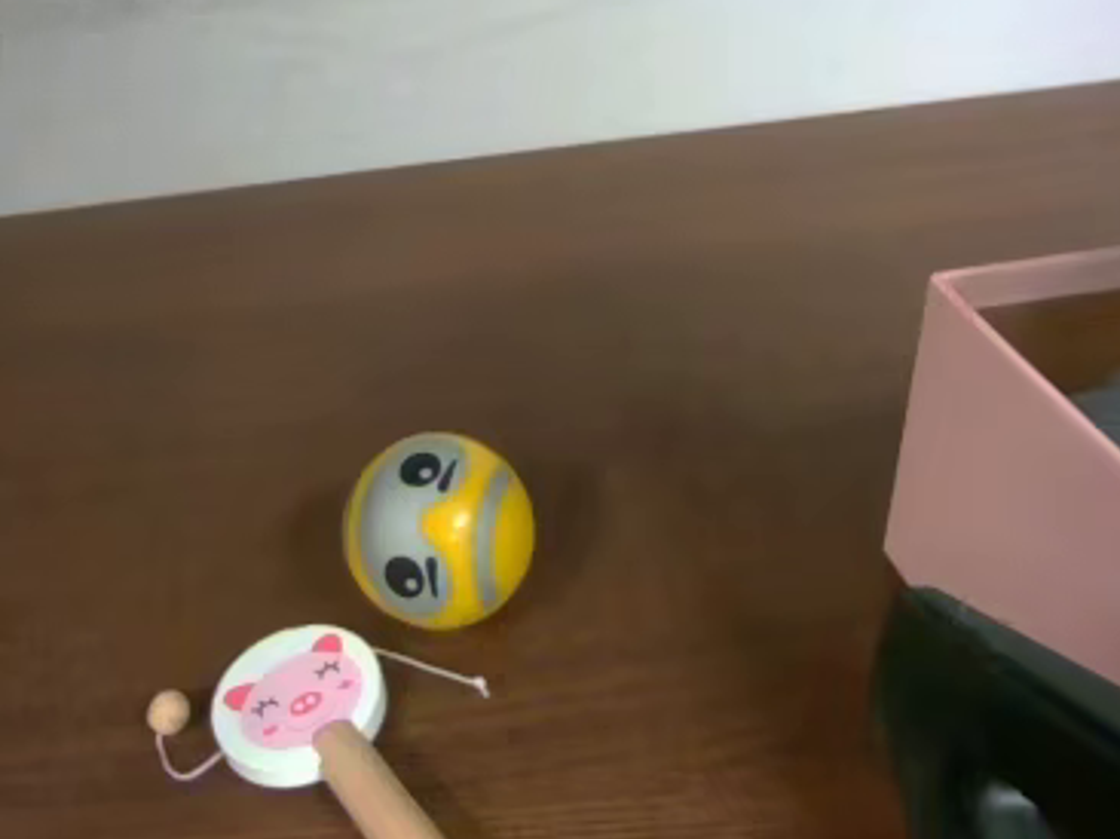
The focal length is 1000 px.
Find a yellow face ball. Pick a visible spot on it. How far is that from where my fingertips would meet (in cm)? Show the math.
Where the fingertips would meet: at (405, 649), depth ~ 9.5 cm
Yellow face ball: at (442, 506), depth ~ 28.1 cm
Ahead = object depth - fingertip depth = 28.1 - 9.5 = 18.6 cm
Right of the fingertips ~ 0.9 cm
Down from the fingertips ~ 2.5 cm
Straight-line distance = sqrt(ahead**2 + right**2 + down**2) = sqrt(18.6**2 + 0.9**2 + 2.5**2) = 18.8 cm
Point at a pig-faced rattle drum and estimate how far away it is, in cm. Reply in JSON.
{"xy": [298, 696], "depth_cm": 28.3}
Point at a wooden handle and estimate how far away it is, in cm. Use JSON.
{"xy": [365, 785], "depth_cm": 25.5}
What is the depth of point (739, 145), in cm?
60.2
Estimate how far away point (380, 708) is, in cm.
27.9
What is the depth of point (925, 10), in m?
0.596
